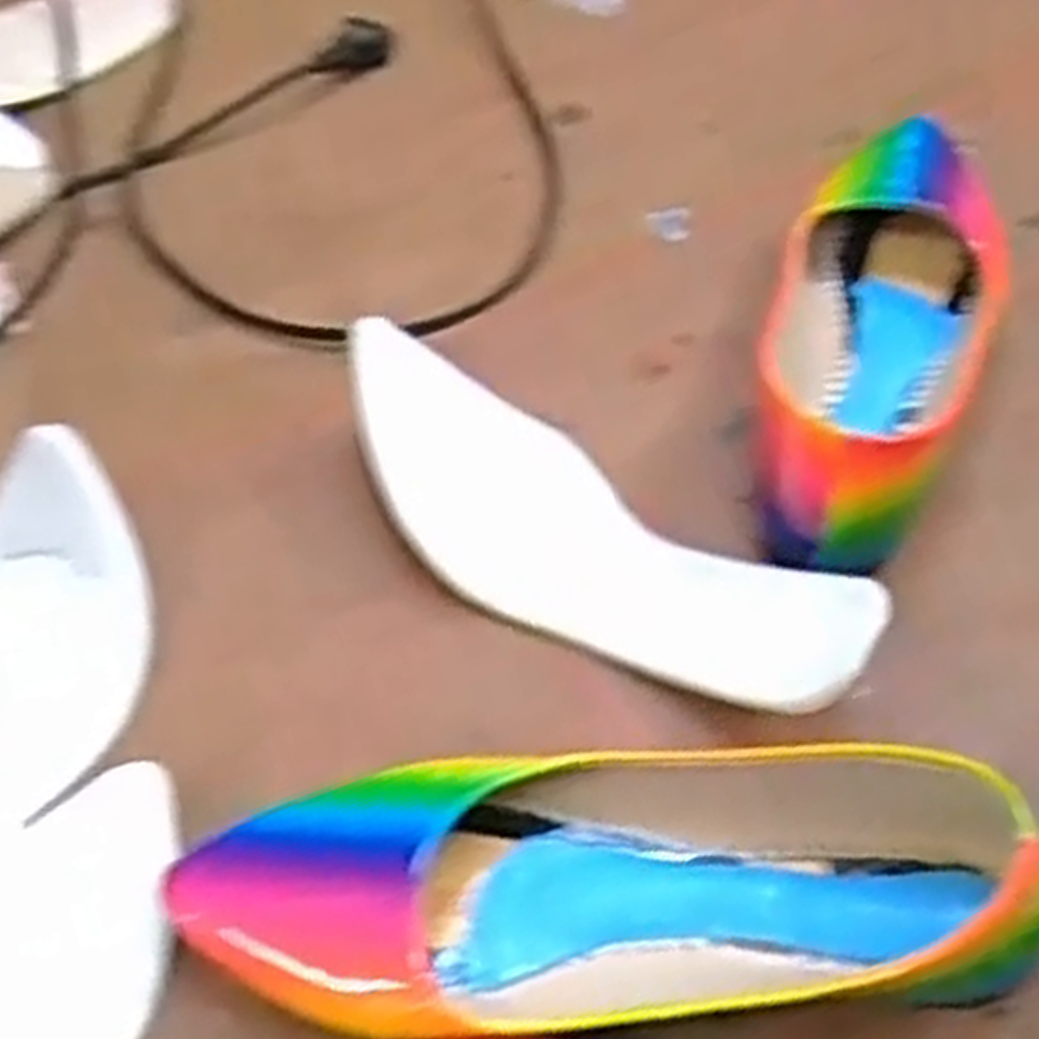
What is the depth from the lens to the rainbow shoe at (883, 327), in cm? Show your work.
Opposite edges: (938, 117), (807, 569)
Actual size parallel to the image plane ≈ 18.7 cm
Size in the image = sqrt((938 - 807)^2 + (569 - 117)^2) = 471 px
Focal length ≈ 1500 px
Distance = focal length * actual size / size in the image = 1500 * 18.7 / 471 = 59.6 cm
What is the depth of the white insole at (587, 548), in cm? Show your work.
Opposite edges: (346, 358), (879, 644)
Actual size parallel to the image plane ≈ 21.1 cm
Size in the image = sqrt((879 - 346)^2 + (644 - 358)^2) = 605 px
Distance = focal length * actual size / size in the image = 1500 * 21.1 / 605 = 52.3 cm
